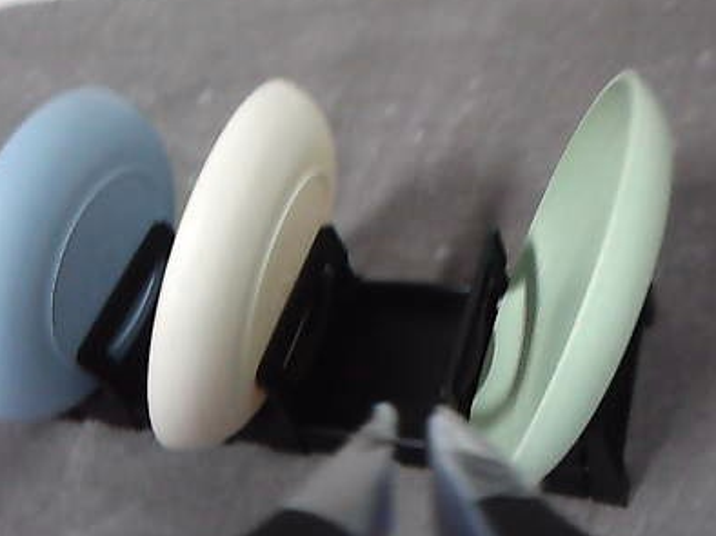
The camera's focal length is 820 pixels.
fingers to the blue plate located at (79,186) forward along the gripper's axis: 0.303m.
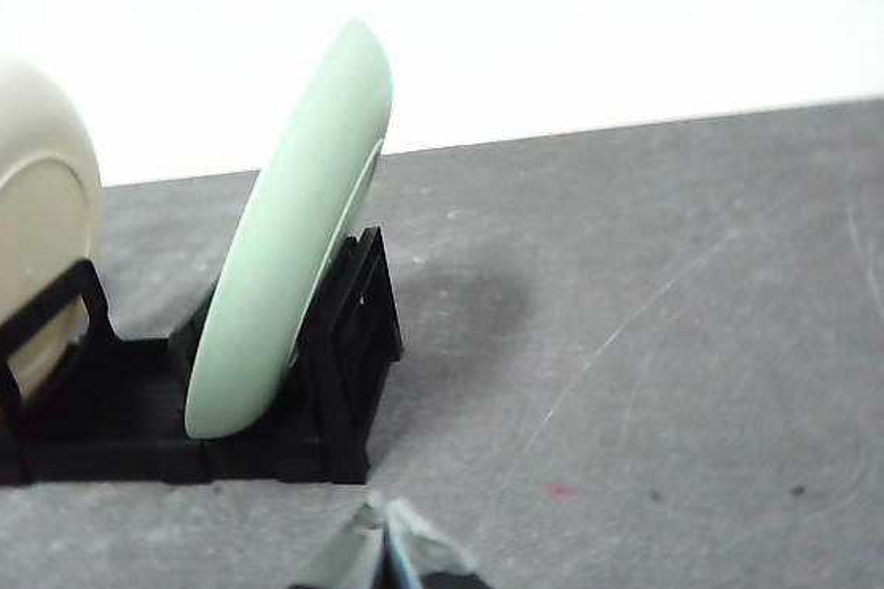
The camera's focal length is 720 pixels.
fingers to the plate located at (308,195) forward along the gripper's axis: 0.136m.
